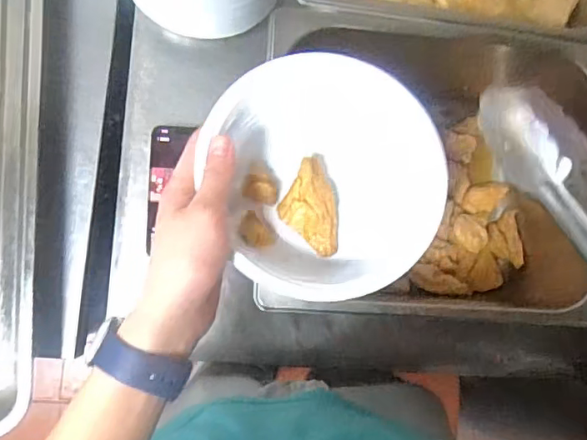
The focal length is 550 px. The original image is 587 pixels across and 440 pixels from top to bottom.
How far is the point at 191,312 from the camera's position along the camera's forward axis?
33.5cm

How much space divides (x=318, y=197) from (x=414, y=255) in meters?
0.083

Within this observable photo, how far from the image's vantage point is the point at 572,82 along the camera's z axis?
527 millimetres

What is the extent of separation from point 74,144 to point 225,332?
261mm

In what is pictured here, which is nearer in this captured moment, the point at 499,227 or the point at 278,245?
the point at 278,245

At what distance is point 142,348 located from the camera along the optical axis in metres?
0.320

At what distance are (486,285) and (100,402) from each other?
449mm

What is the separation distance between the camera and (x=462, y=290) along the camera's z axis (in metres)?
0.577

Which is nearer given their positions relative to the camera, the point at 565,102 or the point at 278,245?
the point at 278,245

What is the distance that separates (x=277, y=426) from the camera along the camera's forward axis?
1.356ft

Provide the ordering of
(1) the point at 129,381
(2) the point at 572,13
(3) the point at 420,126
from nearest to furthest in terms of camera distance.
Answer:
1. (1) the point at 129,381
2. (3) the point at 420,126
3. (2) the point at 572,13

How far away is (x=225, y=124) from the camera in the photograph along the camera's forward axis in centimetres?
38.3

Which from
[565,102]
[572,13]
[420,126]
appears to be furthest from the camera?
[572,13]

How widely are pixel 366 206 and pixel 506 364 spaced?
1.227 feet

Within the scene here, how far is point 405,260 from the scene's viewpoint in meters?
0.382

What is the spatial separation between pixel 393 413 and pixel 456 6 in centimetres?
40.6

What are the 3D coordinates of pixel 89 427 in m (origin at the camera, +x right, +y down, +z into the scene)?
(-0.115, 0.118, 0.312)

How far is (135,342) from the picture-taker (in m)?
0.321

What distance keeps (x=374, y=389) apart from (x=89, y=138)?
1.317 ft

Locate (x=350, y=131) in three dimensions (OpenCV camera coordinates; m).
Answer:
(0.044, -0.068, 0.424)

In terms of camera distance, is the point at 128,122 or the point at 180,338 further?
the point at 128,122

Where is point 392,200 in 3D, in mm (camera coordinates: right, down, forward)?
(73, -15, 411)

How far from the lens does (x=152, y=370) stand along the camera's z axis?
32.0 centimetres
